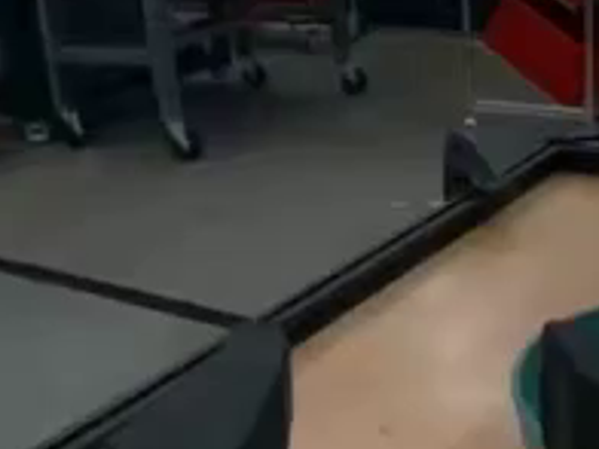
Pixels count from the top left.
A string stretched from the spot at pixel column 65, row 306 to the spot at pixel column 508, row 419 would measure 2.2 m.
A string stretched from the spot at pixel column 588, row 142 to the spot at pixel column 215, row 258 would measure 2.0 m.
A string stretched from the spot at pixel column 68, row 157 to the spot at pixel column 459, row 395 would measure 3.6 m.
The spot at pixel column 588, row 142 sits 0.8 m from the camera.
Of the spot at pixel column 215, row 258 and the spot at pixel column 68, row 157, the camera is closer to the spot at pixel column 215, row 258.
